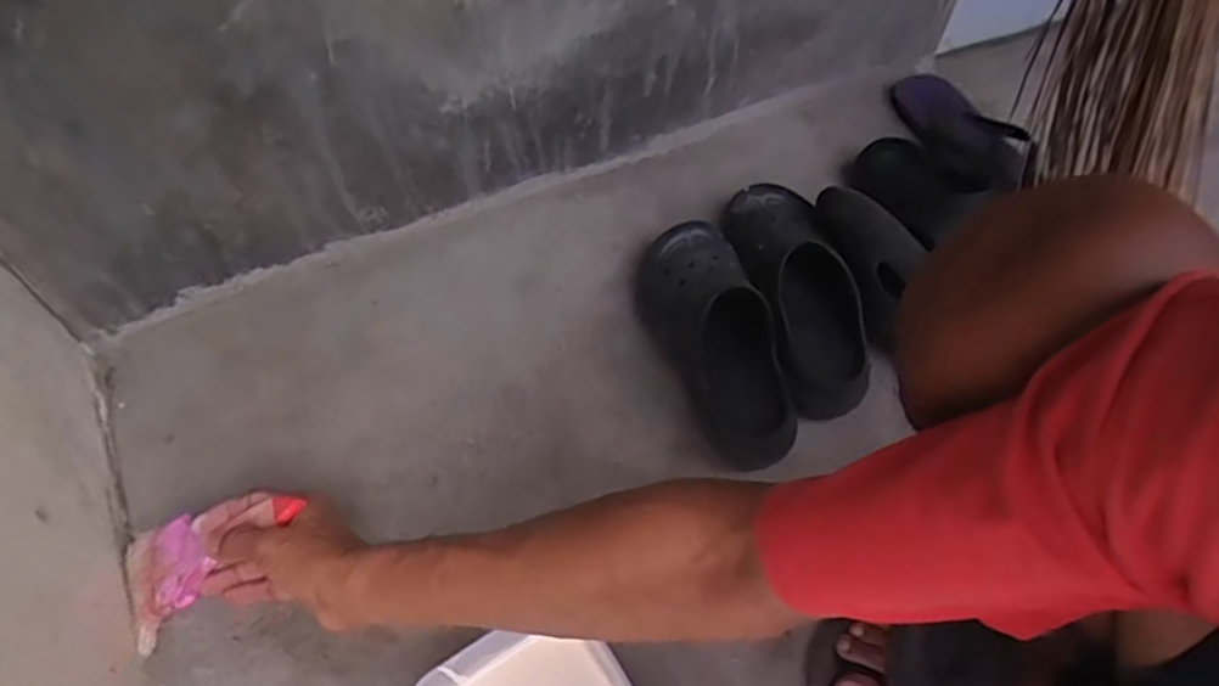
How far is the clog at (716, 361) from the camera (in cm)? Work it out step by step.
Opposite edges: (662, 233), (782, 459)
Real size ≈ 23.6 cm
Apparent size = √((782 - 662)² + (459 - 233)²) = 256 px
Focal length ≈ 740 px
Depth = focal length × real size / apparent size = 740 × 23.6 / 256 = 68.2 cm
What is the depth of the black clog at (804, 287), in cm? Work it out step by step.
Opposite edges: (757, 183), (850, 411)
Real size ≈ 23.7 cm
Apparent size = √((850 - 757)² + (411 - 183)²) = 246 px
Depth = focal length × real size / apparent size = 740 × 23.7 / 246 = 71.3 cm
